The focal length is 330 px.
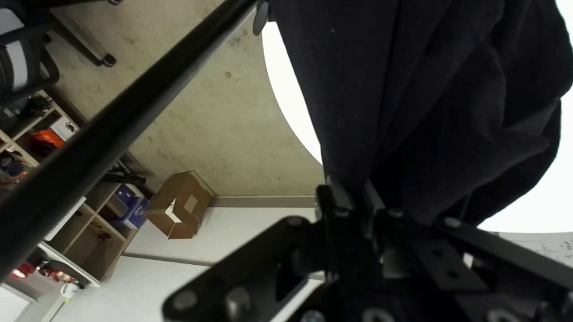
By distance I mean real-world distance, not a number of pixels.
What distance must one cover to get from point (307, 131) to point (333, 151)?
0.662m

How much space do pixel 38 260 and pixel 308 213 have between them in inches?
69.44

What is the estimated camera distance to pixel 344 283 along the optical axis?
0.281 feet

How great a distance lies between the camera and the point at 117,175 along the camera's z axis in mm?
2506

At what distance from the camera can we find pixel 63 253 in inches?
83.23

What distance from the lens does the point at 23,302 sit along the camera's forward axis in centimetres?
239.8

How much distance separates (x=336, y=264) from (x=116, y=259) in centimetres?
297.9

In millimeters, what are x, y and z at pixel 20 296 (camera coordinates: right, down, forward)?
(-1916, 974, 2375)

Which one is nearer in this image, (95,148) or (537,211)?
(95,148)

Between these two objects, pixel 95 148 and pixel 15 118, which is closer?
pixel 95 148

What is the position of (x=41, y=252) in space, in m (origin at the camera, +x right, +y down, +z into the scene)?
(-1.520, 0.564, 2.048)

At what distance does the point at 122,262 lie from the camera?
9.374 ft

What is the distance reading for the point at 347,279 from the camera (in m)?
0.087

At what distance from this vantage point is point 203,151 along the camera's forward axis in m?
2.325

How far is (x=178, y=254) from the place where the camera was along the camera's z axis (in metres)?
2.688

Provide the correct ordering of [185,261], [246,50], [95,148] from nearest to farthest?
[95,148]
[246,50]
[185,261]

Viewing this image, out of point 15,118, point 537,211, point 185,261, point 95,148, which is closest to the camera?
point 95,148

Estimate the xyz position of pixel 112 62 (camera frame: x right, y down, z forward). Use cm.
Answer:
(-95.4, -54.8, 181.0)

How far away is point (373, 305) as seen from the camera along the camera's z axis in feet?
0.249

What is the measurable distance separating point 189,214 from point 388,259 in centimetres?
272.0

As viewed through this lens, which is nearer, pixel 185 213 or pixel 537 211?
pixel 537 211

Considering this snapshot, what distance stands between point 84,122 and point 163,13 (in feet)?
4.123

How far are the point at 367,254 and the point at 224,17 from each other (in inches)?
10.72
